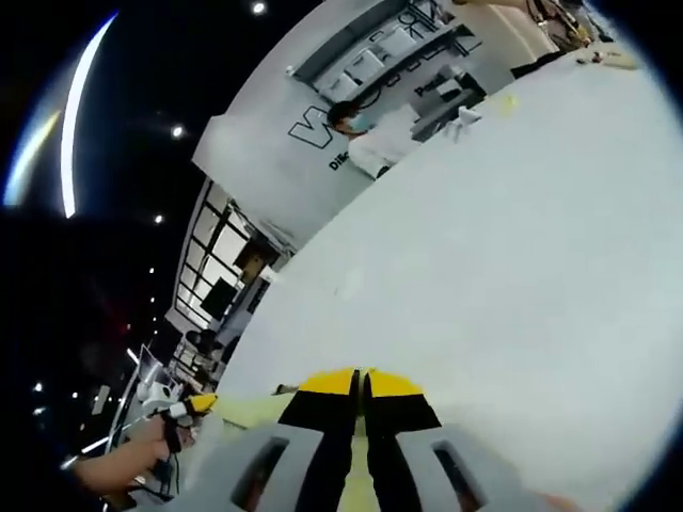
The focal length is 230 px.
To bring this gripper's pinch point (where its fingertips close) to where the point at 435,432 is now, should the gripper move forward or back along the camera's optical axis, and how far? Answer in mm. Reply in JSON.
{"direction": "back", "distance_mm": 72}

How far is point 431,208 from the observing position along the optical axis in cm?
35.0

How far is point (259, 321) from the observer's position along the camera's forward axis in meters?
0.79

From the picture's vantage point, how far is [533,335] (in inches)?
4.50

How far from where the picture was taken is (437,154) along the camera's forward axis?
1.700 ft

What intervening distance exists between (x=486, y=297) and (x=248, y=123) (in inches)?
116.54

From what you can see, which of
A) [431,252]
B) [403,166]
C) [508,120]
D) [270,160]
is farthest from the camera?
[270,160]

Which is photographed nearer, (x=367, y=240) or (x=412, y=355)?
(x=412, y=355)

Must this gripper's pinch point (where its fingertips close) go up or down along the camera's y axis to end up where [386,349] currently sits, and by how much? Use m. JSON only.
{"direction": "down", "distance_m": 0.029}

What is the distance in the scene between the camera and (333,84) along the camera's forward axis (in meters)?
1.43

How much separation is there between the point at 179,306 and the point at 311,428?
300.63 inches

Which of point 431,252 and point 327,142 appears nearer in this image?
point 431,252

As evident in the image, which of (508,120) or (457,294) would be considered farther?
(508,120)

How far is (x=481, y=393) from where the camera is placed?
0.389ft

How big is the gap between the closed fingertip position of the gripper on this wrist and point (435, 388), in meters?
0.07

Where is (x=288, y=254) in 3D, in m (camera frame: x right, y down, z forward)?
(-0.818, -0.167, 2.727)

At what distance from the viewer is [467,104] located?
121.4 centimetres

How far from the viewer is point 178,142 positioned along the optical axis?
75.34 inches

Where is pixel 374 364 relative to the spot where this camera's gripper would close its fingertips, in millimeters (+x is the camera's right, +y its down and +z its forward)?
(9, 46, 94)

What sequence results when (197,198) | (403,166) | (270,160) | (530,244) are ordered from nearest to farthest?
(530,244)
(403,166)
(270,160)
(197,198)

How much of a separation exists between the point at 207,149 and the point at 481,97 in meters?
3.11

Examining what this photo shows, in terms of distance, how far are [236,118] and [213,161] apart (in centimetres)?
64.2

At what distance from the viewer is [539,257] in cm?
14.4

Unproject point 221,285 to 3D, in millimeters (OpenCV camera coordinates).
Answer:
(-1887, 249, 2805)

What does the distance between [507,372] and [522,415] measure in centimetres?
3.4

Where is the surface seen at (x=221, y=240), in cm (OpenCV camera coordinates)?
(-262.1, -53.8, 388.1)

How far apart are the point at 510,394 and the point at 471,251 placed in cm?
15.6
